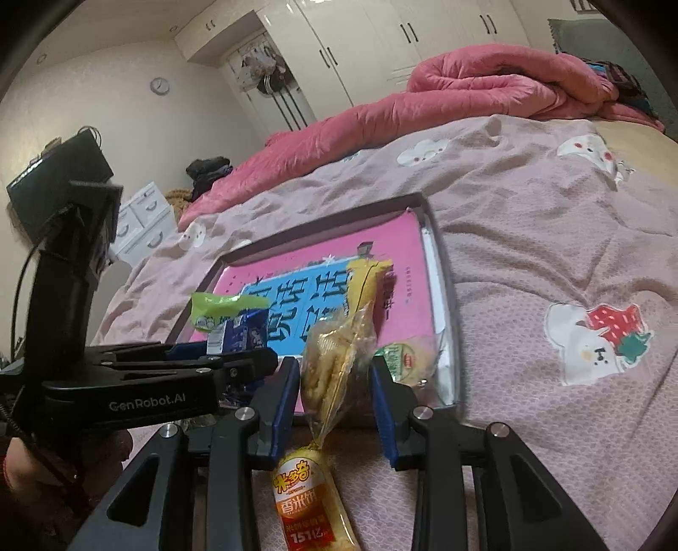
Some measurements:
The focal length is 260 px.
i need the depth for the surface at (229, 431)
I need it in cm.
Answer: Maybe 6.7 centimetres.
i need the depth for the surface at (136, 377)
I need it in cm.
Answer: Maybe 8.4 centimetres.
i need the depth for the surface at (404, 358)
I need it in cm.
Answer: Maybe 13.5 centimetres.
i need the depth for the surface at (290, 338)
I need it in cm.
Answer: Maybe 22.3 centimetres.
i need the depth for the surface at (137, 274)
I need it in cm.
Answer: Maybe 53.8 centimetres.
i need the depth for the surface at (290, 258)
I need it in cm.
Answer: Maybe 32.5 centimetres.
